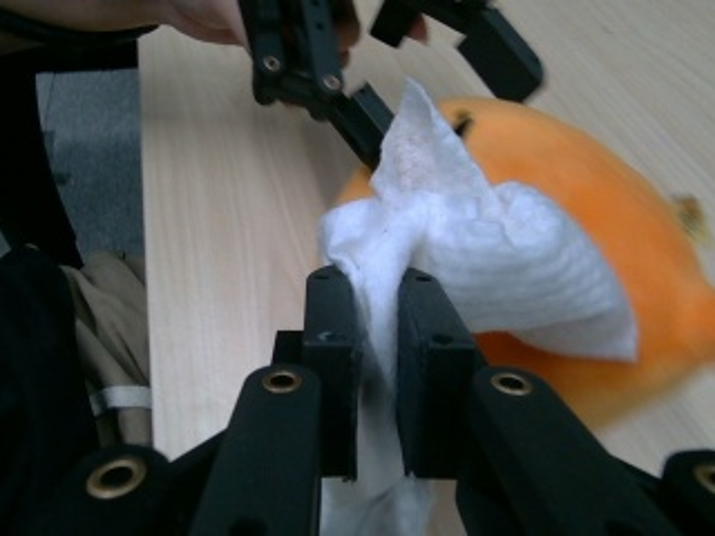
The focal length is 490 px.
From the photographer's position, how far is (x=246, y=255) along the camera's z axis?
0.855ft

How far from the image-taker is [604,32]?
368 mm

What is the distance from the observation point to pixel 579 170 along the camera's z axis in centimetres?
14.9

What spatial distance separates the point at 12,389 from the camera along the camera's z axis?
247 mm

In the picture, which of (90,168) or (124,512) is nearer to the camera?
(124,512)

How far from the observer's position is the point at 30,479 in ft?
0.78

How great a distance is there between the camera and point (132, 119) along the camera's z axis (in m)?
1.39

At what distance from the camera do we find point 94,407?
0.976 ft

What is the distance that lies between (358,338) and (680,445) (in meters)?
0.18

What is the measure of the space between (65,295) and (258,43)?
25.4cm

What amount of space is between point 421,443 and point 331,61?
14.7 cm

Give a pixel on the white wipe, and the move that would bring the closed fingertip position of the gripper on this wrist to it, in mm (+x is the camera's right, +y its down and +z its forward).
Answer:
(472,253), offset (23, -9, -12)

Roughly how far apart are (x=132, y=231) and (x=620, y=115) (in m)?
1.09

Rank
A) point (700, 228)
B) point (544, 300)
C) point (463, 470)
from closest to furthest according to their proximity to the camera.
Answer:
point (463, 470), point (544, 300), point (700, 228)

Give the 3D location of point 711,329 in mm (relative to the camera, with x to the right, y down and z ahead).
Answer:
(96, 17, 140)

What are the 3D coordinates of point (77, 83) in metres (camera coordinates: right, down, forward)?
(-0.916, -0.603, 1.508)

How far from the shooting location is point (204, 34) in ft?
0.83
